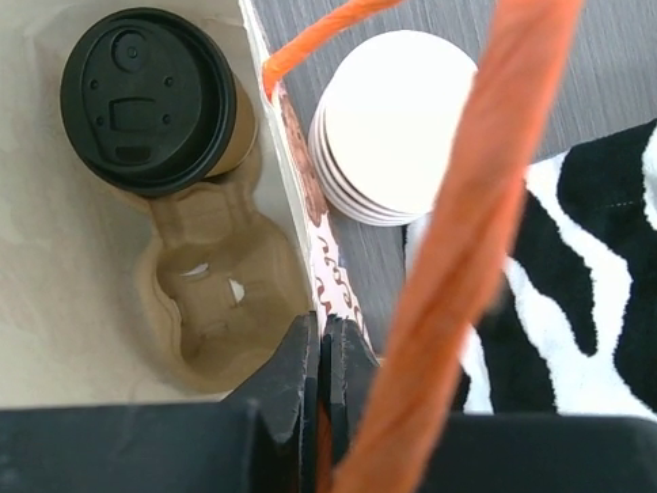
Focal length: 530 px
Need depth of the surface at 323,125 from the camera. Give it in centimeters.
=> 25.2 centimeters, roughly.
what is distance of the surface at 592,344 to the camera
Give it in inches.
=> Around 12.1 inches.
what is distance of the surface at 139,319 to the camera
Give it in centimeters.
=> Roughly 36.3 centimeters.
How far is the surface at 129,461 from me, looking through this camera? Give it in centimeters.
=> It's about 3.3 centimeters away.
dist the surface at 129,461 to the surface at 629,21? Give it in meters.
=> Around 0.544 meters.
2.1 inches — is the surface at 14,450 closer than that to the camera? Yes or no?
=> Yes.
